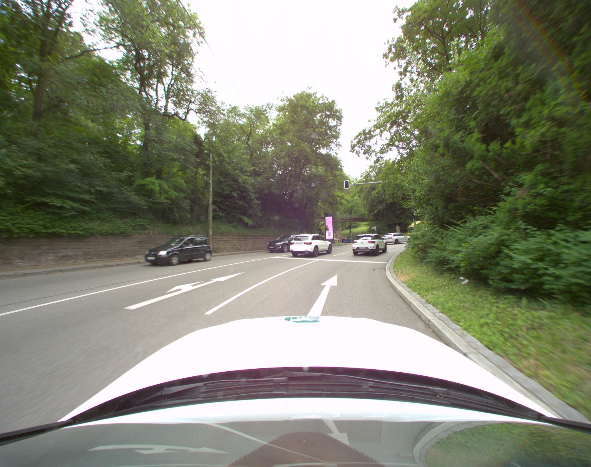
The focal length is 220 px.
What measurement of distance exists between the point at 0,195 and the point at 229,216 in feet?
50.2

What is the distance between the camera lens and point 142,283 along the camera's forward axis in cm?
673

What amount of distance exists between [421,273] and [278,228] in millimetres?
23901

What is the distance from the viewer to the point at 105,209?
45.9 ft

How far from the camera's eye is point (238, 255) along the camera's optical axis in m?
17.2

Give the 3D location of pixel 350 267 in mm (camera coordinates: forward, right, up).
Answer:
(10454, 2402, -1664)

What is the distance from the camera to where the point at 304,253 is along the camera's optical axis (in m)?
15.0

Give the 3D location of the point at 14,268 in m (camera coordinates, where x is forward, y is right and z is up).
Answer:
(9.21, -11.87, -1.50)

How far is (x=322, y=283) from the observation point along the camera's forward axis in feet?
22.9

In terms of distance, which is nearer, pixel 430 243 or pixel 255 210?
pixel 430 243

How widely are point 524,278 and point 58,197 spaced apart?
18.7m

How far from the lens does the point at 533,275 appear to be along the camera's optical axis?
128 inches

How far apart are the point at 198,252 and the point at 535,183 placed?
13.2 meters

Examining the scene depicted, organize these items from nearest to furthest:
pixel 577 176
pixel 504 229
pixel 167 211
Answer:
pixel 577 176 < pixel 504 229 < pixel 167 211

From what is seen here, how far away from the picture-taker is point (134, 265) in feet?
35.5

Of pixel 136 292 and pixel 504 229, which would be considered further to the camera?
pixel 136 292

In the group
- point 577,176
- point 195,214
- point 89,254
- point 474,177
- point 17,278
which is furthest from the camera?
point 195,214

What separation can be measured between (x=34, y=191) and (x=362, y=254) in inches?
760

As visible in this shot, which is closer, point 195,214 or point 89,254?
point 89,254

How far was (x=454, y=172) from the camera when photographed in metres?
5.26

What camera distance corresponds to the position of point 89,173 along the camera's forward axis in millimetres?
13484

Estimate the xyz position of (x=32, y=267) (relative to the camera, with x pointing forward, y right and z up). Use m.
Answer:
(9.53, -11.49, -1.50)

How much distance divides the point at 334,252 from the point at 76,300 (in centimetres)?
1638
